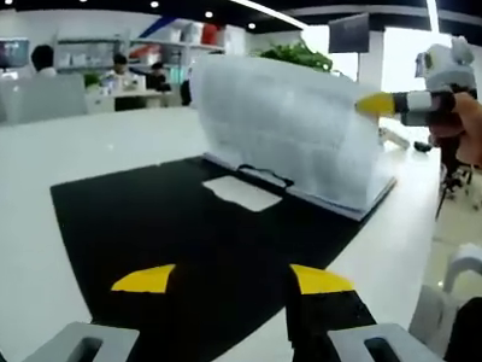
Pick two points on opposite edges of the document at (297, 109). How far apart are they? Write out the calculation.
Physical span: about 17.0 cm
Endpoints: (270, 182), (313, 70)
Span in the image = sqrt((313 - 270)^2 + (182 - 70)^2) = 120 px
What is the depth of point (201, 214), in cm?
27.8
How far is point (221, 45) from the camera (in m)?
6.061
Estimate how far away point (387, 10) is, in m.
3.748
